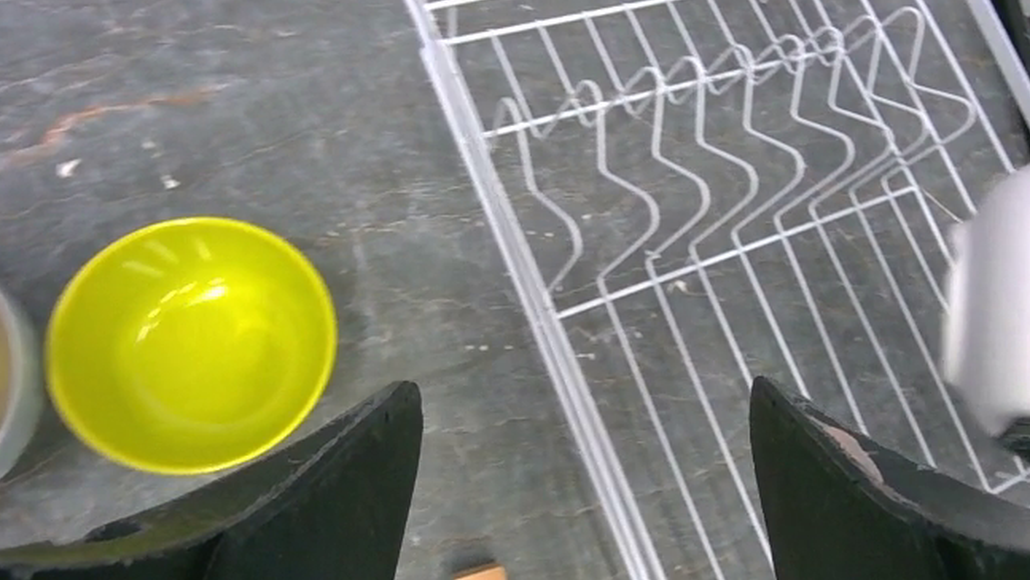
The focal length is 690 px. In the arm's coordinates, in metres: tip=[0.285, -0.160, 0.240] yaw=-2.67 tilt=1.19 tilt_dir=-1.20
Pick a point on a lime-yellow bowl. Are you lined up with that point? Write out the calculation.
Lime-yellow bowl: at (195, 321)
Going straight down, the gripper lands at: (478, 471)
Error right in the picture: about -0.142 m
Error up in the picture: about 0.069 m
Picture right, in the arm's axes = (cos(yaw), sin(yaw)) = (cos(-2.67), sin(-2.67)) = (-0.891, -0.454)
Picture up, in the arm's axes = (-sin(yaw), cos(yaw)) = (0.454, -0.891)
Move = error right * picture right + error up * picture up = -0.142 * (-0.891, -0.454) + 0.069 * (0.454, -0.891) = (0.158, 0.003) m
Target = tip + move = (0.285, -0.160) + (0.158, 0.003) = (0.443, -0.157) m
Length of the move = sqrt(0.158^2 + 0.003^2) = 0.158 m
Lined up (within 0.02 m)? 0.158 >= 0.02, so no
